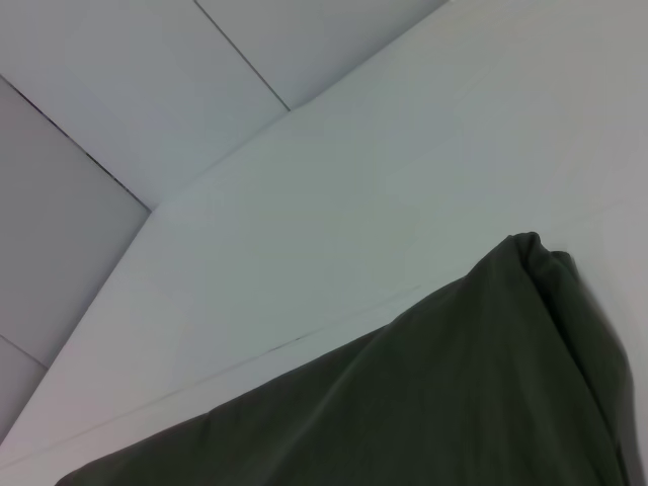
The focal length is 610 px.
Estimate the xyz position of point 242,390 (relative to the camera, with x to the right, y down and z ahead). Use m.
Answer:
(-0.074, 0.124, 0.522)

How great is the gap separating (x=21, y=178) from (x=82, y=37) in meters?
0.273

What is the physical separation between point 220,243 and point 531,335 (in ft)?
1.977

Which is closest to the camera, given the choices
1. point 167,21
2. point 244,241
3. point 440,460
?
point 440,460

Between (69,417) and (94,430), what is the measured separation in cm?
11.1

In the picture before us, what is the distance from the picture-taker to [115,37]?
3.454ft

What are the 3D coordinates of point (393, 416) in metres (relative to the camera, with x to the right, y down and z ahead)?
(0.034, 0.092, 0.328)

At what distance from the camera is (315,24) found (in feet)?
3.222

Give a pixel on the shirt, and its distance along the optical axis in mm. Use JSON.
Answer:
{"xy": [405, 405], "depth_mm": 325}

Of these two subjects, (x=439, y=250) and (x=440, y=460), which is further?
(x=439, y=250)

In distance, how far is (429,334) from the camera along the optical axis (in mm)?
345

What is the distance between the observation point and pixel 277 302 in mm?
588

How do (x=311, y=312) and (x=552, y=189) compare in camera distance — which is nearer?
(x=552, y=189)

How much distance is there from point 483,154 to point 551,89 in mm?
77

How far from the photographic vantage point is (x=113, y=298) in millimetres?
1040

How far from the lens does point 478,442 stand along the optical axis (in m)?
0.276

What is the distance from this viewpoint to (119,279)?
109.4 centimetres

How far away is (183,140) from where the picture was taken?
1.174 meters
